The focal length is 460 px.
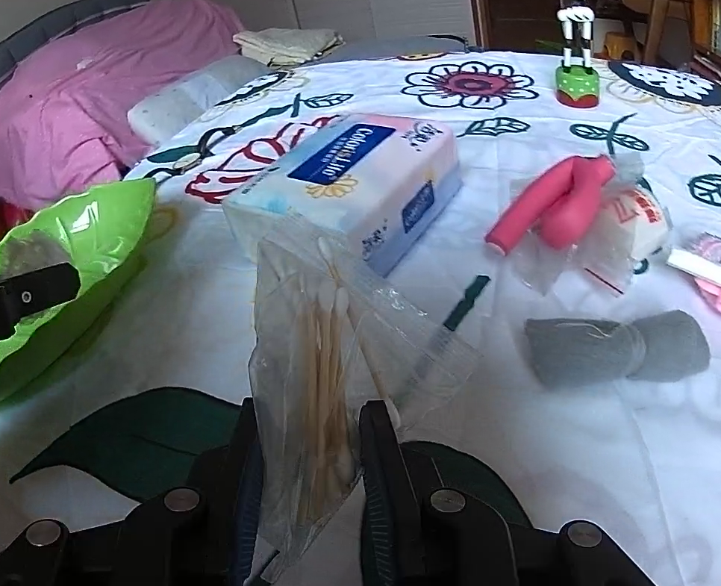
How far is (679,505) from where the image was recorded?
13.1cm

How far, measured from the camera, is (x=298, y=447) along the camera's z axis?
4.45 inches

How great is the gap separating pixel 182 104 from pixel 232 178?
130.9 centimetres

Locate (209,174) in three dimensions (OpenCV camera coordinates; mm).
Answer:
(-134, -107, 388)

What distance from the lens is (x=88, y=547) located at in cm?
6.1

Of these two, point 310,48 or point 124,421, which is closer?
point 124,421

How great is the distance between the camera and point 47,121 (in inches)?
46.12

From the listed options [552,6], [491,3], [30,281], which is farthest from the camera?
[552,6]

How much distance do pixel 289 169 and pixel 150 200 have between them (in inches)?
4.50

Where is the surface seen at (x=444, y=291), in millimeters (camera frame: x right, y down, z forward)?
(43, -1, 235)

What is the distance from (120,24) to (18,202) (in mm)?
1044

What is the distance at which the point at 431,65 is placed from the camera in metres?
0.52

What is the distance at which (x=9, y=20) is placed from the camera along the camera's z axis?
163.0 centimetres

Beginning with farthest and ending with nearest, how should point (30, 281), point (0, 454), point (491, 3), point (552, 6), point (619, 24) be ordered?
point (552, 6)
point (491, 3)
point (619, 24)
point (0, 454)
point (30, 281)

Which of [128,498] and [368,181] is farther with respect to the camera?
[368,181]

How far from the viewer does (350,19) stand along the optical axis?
3.27 metres

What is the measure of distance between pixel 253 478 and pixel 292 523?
3.2 centimetres

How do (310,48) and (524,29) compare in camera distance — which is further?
(524,29)

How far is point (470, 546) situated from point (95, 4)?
3.16 metres

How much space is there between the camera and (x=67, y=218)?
323 millimetres

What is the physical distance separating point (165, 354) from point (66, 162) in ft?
4.44

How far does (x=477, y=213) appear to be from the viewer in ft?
0.92

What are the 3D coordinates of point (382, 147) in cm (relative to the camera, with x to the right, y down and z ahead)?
(1.4, -8.3, 25.6)
